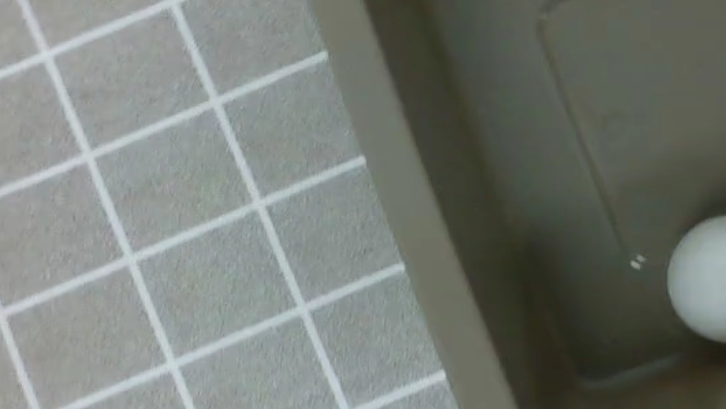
camera range to pixel <335, 37> (cm): 33.6
pixel <725, 256> observed depth (cm): 36.9
pixel <372, 226> distance to camera (cm): 41.6
pixel <115, 382> depth value (cm): 41.8
distance from camera to pixel <268, 338> (cm): 41.4
pixel <223, 118> distance to camera (cm): 43.0
